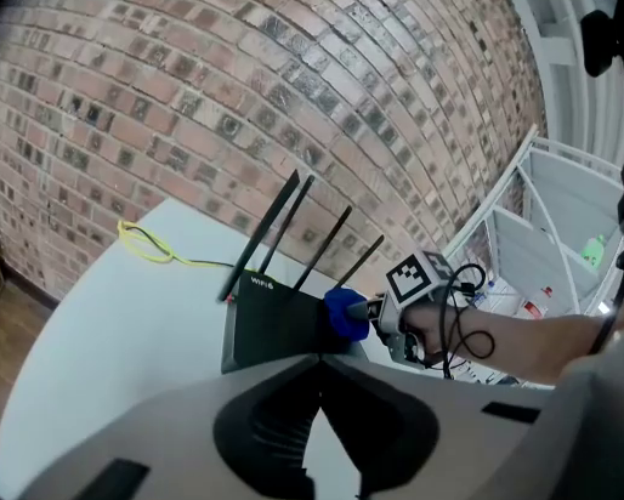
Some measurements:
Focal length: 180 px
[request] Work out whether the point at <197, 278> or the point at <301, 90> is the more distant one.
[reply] the point at <301, 90>
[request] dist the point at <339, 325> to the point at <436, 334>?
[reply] roughly 7.0 in
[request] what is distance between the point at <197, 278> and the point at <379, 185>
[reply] roughly 20.6 in
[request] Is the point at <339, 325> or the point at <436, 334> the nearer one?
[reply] the point at <436, 334>
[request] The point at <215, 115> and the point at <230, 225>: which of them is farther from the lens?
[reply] the point at <230, 225>
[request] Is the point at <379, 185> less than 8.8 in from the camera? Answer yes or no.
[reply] no
